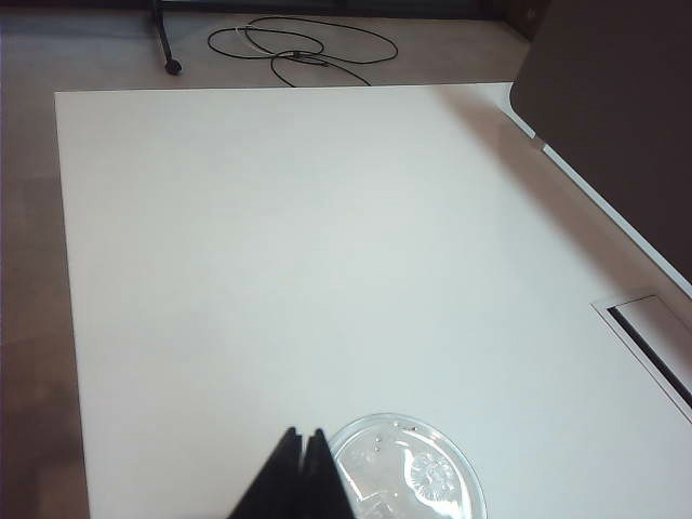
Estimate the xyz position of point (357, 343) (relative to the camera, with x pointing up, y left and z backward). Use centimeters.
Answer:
(-8.6, -0.5, -49.2)

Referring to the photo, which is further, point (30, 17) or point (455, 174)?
point (30, 17)

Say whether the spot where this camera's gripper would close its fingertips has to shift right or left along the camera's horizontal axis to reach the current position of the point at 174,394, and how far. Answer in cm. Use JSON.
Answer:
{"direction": "left", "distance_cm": 14.2}

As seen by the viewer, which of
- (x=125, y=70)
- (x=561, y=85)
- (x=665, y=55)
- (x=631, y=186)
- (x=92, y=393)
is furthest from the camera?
(x=125, y=70)

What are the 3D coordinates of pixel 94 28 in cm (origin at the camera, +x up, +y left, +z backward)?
(107.6, 120.9, -231.5)

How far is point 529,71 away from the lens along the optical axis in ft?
2.691

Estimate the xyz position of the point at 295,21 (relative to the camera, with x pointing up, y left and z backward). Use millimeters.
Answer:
(1342, 320, -2798)

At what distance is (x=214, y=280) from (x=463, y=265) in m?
0.294

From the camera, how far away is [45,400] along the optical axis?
1123mm

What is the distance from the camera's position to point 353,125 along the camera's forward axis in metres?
0.768

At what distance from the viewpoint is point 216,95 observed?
75.0cm

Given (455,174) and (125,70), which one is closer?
(455,174)

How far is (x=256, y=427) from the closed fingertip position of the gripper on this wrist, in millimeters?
343

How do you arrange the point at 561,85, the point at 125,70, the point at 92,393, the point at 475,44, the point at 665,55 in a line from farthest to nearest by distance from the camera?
the point at 475,44 → the point at 125,70 → the point at 561,85 → the point at 665,55 → the point at 92,393

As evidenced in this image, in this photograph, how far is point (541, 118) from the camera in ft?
2.667

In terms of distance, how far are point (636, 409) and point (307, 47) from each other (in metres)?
2.508

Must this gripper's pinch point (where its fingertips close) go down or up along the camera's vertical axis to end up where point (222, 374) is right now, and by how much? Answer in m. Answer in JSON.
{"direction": "down", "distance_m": 0.067}

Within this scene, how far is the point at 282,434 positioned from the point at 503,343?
0.837ft

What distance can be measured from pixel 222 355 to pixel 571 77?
64.4 cm

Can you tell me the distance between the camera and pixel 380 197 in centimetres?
66.0

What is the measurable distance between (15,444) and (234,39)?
2.097m

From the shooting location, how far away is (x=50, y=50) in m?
2.118

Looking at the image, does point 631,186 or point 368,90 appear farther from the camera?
point 368,90

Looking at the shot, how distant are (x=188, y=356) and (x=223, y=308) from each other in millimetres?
61

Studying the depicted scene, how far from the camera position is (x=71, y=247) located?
50.3cm

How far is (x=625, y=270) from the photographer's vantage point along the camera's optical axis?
655 mm

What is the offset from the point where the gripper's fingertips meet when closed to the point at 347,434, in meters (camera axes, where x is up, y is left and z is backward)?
(-0.061, -0.006, -0.178)
